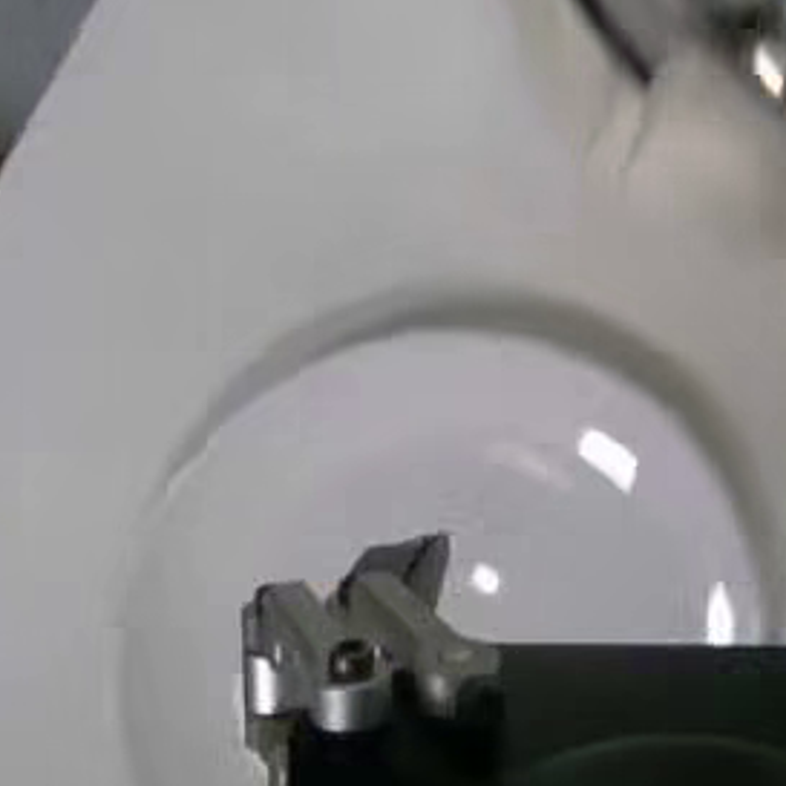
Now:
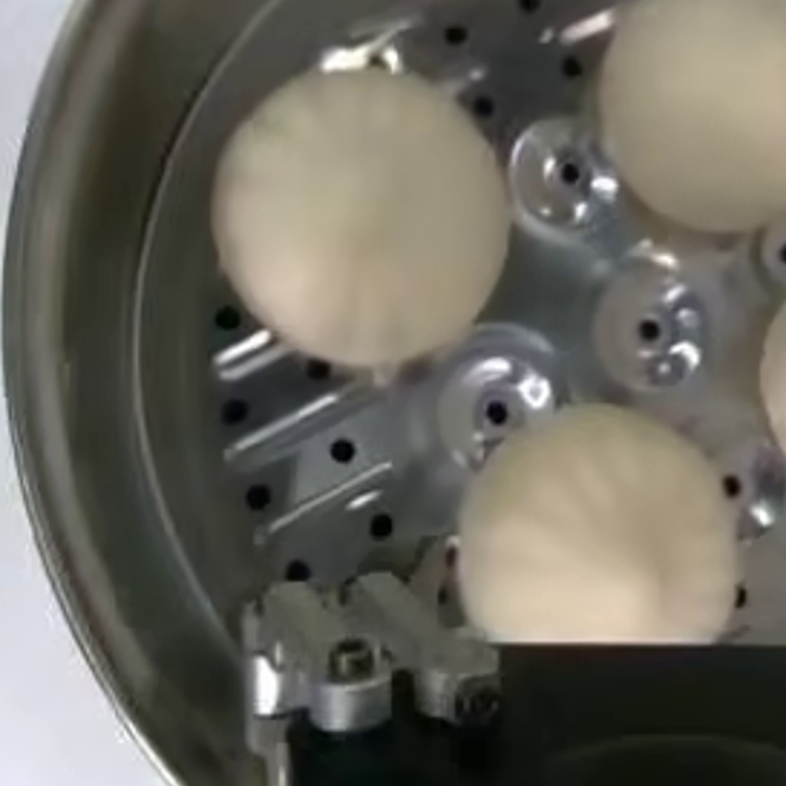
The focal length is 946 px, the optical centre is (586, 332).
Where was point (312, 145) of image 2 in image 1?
out of view
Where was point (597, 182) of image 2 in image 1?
out of view
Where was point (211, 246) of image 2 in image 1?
out of view
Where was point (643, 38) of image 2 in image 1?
out of view
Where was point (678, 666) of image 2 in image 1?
on the gripper
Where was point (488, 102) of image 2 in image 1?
out of view
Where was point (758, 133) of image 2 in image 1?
out of view
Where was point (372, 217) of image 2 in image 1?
out of view
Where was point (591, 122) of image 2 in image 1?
out of view
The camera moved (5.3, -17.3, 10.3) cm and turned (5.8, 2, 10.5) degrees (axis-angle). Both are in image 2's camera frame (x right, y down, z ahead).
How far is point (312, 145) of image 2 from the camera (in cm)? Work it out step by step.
In image 1: out of view, so can't triangulate
Estimated depth ≈ 22.8 cm
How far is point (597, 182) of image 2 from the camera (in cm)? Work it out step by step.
In image 1: out of view, so can't triangulate
Estimated depth ≈ 27.7 cm
